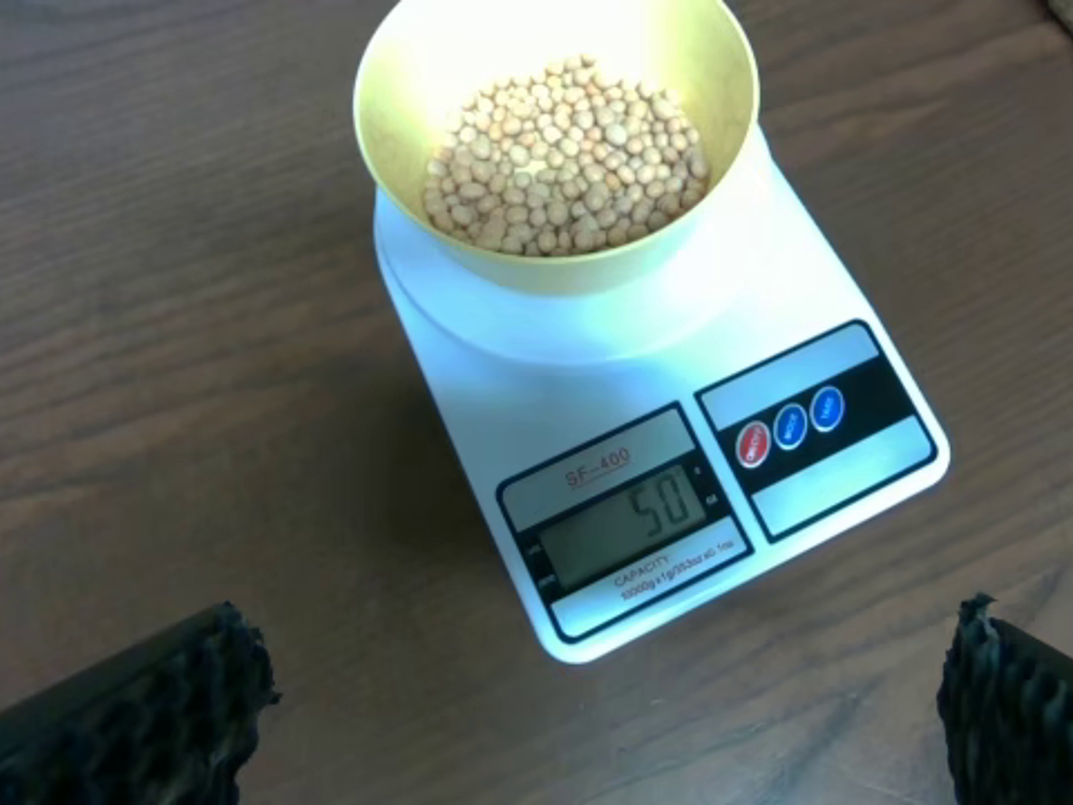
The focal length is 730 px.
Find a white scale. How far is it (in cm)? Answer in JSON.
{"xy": [852, 457], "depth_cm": 24.3}
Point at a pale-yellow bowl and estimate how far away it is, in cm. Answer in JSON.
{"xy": [716, 79], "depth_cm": 23.3}
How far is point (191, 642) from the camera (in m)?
0.082
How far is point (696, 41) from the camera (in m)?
0.234
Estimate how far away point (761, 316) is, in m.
0.254
